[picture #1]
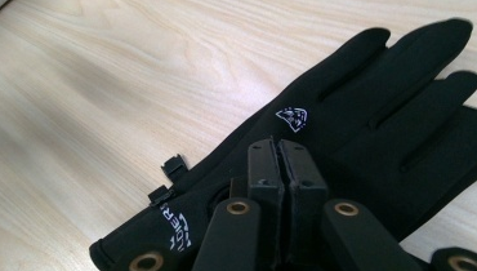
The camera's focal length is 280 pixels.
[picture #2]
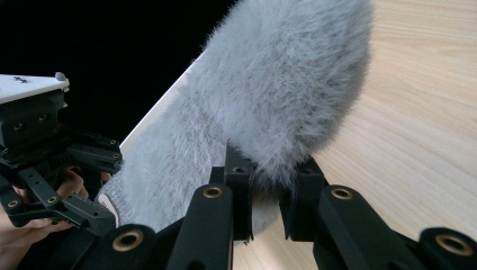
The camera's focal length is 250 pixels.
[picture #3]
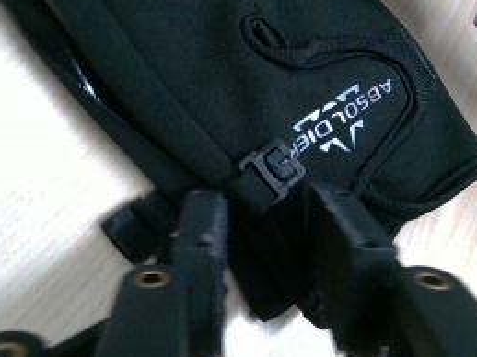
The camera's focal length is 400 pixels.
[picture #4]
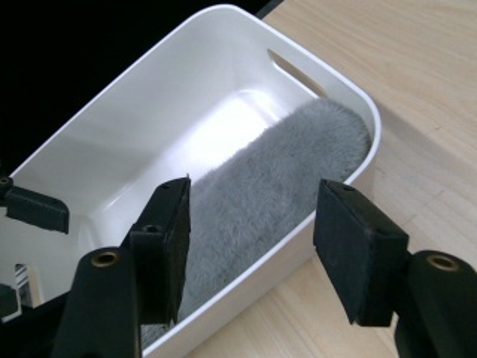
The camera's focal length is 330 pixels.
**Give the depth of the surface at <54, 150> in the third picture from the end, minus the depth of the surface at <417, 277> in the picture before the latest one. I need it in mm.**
150mm

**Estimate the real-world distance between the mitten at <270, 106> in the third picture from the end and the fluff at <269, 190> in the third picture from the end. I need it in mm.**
30mm

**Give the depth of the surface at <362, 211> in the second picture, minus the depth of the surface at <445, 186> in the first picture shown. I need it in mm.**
-49mm

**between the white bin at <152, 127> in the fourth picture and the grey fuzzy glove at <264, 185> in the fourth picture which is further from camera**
the white bin

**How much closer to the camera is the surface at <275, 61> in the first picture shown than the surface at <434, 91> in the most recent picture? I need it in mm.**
73mm

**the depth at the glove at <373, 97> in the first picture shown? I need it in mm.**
145mm

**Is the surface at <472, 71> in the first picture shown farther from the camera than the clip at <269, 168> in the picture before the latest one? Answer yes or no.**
yes

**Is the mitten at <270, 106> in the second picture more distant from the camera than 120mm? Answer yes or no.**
no

